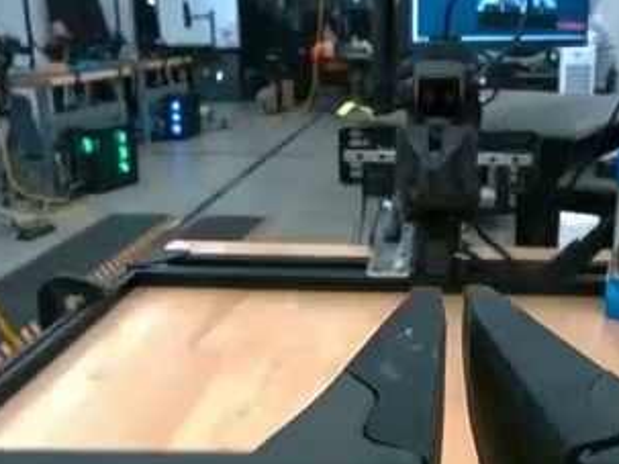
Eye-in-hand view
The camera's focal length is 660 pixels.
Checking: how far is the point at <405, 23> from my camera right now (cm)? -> I'd estimate 109.4 cm.
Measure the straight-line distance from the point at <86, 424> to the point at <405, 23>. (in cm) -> Straight line: 81.4 cm.
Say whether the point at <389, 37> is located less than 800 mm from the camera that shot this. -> no
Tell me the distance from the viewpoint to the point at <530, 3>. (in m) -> The camera is 1.286 m from the point at <530, 3>.
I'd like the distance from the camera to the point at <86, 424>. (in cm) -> About 54.9 cm.
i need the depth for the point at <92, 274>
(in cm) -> About 332.2 cm.
